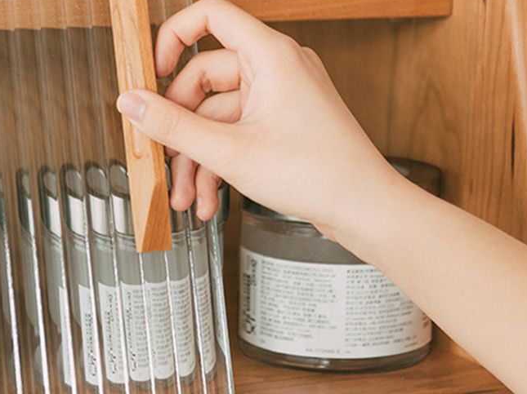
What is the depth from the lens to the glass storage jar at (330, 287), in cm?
86.9
